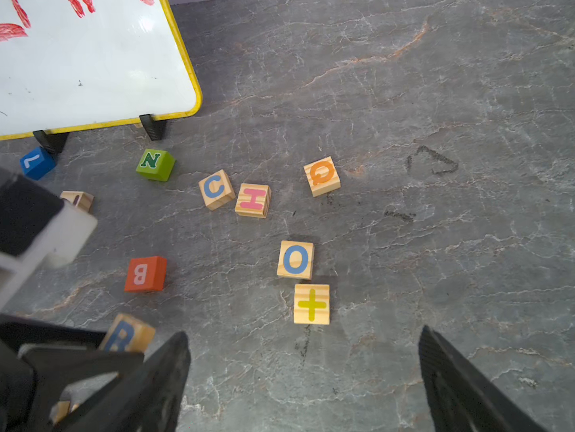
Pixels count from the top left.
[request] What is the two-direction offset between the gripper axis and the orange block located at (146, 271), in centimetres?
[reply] 15.1 to the left / 8.5 down
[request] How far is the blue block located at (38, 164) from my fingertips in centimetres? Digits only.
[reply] 41.9
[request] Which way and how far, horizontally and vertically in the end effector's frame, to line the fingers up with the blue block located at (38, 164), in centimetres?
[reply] 33.5 to the left / 2.6 down
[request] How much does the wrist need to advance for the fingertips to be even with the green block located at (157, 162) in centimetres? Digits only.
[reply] 22.1
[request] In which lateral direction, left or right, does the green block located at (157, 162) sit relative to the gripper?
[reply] left
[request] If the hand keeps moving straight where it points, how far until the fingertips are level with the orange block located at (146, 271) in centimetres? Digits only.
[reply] 13.5
